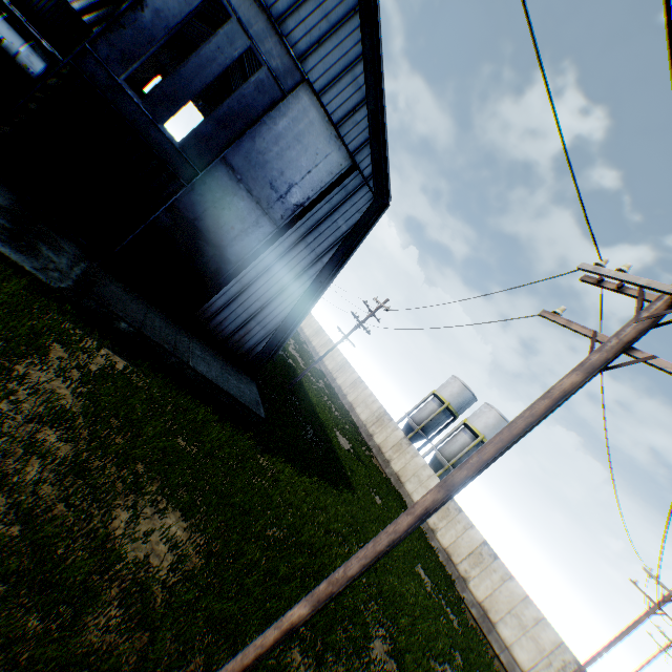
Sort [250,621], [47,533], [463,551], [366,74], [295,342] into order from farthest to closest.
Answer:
[295,342], [463,551], [366,74], [250,621], [47,533]

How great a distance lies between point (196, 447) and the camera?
34.4ft

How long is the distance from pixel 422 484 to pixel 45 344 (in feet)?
93.6

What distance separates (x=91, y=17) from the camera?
40562 mm

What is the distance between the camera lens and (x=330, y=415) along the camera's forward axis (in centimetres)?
2984

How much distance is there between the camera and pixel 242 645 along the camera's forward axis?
6.72 m

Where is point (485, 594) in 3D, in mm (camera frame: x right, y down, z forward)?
(9873, 17079, 22172)

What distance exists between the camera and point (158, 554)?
691cm

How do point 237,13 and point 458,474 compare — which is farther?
point 237,13

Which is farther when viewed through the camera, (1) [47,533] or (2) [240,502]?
(2) [240,502]

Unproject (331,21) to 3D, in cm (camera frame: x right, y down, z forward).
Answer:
(-18, -1169, 1249)

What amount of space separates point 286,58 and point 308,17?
160cm

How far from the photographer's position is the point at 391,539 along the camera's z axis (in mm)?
4371

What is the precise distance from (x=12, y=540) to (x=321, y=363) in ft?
143

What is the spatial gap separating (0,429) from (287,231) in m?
11.7

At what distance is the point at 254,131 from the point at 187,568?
14.3 meters

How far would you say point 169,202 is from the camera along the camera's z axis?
12969 mm

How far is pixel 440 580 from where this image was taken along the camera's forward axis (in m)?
21.6

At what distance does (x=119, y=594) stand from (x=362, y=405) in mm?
33946

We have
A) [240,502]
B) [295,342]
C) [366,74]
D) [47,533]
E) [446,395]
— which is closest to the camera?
[47,533]

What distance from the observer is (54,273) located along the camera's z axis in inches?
412

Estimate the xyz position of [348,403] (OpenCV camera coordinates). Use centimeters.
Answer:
(145, 813, 4034)

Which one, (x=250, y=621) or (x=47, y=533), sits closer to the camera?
(x=47, y=533)
